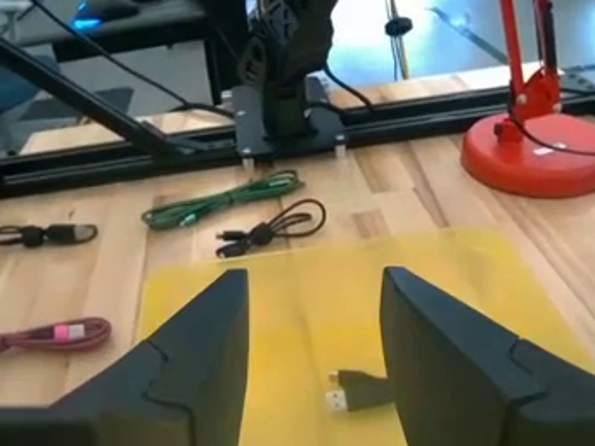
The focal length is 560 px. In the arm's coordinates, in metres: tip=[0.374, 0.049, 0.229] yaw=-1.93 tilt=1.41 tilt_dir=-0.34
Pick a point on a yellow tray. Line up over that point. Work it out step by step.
Yellow tray: at (476, 270)
Where the gripper would land: below the picture
Gap right in the picture ≈ 0.124 m
Gap up in the picture ≈ 0.248 m
Picture right, in the arm's axes = (cos(yaw), sin(yaw)) = (cos(-1.93), sin(-1.93)) = (-0.352, -0.936)
Picture up, in the arm's axes = (-sin(yaw), cos(yaw)) = (0.936, -0.352)
Move = gap right * picture right + gap up * picture up = 0.124 * (-0.352, -0.936) + 0.248 * (0.936, -0.352) = (0.188, -0.203) m
Goal = tip + move = (0.374, 0.049) + (0.188, -0.203) = (0.562, -0.154) m
Length of the move = sqrt(0.188^2 + (-0.203)^2) = 0.277 m
Lined up before moving (within 0.02 m)? 0.277 >= 0.02, so no
